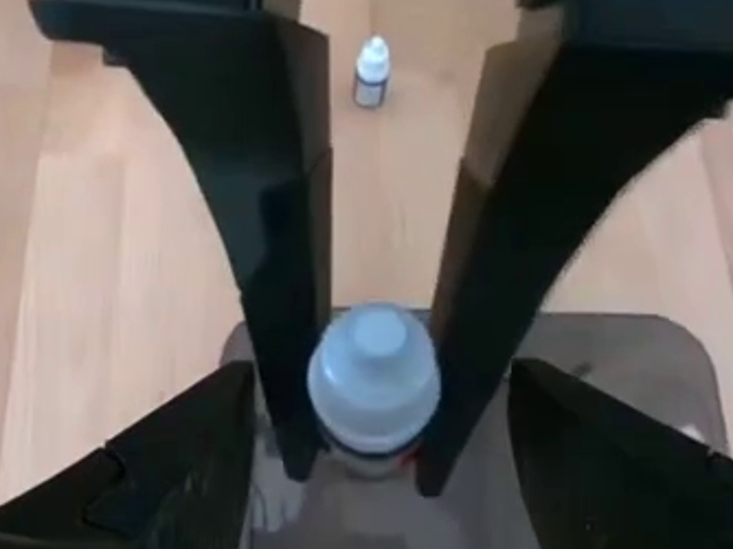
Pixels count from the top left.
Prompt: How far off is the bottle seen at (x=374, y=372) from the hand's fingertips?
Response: Approximately 1.9 cm.

